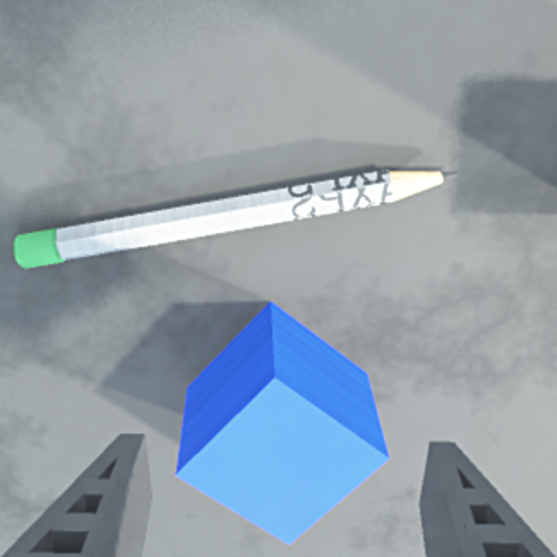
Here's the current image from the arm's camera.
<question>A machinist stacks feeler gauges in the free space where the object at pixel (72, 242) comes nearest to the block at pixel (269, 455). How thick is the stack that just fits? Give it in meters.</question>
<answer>0.027 metres</answer>
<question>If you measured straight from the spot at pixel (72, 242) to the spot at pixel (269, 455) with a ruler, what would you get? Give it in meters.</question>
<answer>0.080 metres</answer>
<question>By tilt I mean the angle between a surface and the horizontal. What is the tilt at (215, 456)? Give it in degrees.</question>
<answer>0°</answer>
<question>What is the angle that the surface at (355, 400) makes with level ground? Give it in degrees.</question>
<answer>90°</answer>
